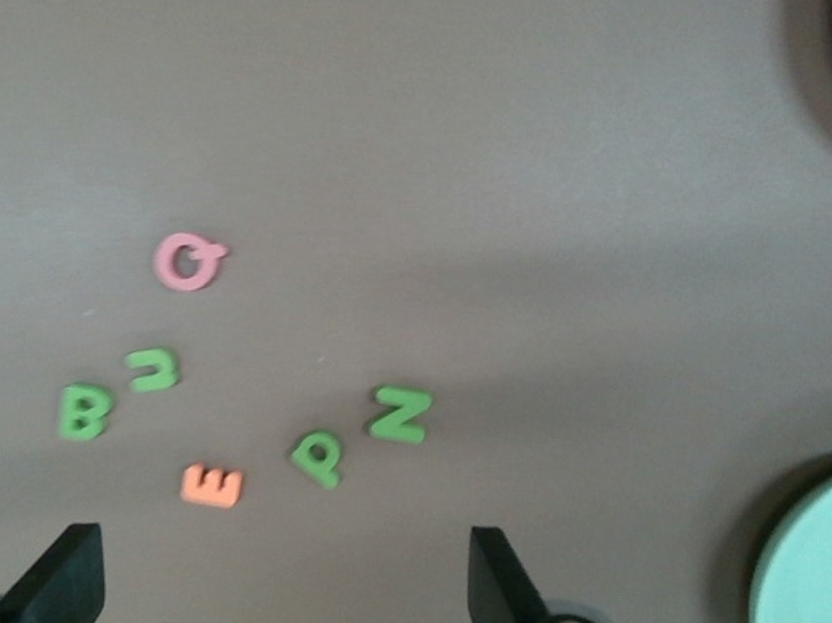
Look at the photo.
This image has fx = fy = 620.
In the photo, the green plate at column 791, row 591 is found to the right of the gripper.
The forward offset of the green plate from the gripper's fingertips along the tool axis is 8.5 in.
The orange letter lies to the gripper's left.
